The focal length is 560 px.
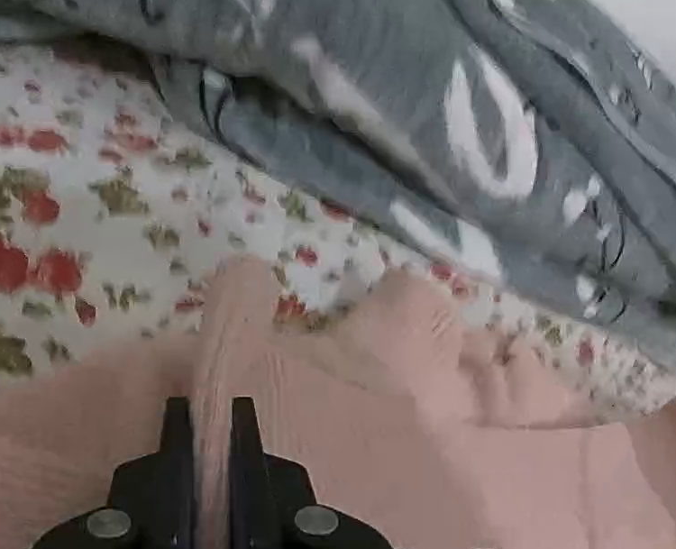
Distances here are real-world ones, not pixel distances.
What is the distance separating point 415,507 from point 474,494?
0.103 ft

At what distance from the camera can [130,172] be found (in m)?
0.23

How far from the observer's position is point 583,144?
1.126ft

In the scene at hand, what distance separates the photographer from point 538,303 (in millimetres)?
379

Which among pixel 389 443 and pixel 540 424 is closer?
pixel 389 443

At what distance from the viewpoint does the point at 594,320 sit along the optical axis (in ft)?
1.34

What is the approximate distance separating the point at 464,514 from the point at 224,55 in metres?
0.23

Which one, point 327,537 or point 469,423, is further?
point 469,423

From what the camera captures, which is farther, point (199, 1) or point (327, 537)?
point (199, 1)

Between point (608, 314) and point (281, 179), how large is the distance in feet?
0.96

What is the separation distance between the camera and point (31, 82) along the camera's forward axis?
0.24m

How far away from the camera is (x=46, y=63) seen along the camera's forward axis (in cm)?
25.6

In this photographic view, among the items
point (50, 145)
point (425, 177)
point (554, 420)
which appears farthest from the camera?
point (425, 177)

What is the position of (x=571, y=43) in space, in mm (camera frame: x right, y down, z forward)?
(185, -168, 368)

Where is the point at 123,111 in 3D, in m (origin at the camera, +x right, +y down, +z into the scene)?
(-0.109, -0.086, 0.264)

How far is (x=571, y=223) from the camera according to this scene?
1.171ft

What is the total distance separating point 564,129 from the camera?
13.24 inches

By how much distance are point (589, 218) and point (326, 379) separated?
25.3cm

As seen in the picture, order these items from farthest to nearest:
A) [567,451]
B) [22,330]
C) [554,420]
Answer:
[554,420]
[567,451]
[22,330]

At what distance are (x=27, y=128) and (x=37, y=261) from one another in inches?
3.17

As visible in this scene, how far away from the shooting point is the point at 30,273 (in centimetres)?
17.1

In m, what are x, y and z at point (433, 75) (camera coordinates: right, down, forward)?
(0.053, -0.101, 0.272)

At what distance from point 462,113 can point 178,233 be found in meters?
0.17
